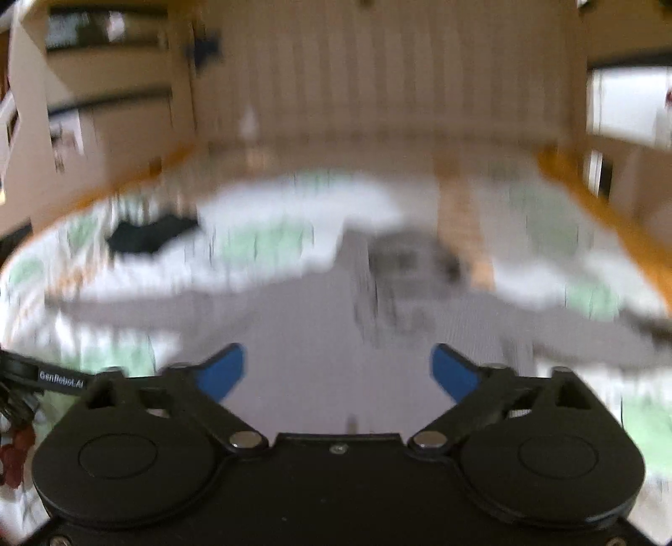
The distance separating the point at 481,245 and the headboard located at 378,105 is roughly 948 mm.
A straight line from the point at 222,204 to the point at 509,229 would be 873 mm long.
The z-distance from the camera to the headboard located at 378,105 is 1230 mm.
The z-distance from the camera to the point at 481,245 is 589 mm.
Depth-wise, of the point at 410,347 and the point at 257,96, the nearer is the point at 410,347.
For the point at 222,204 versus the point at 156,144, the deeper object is the point at 156,144.
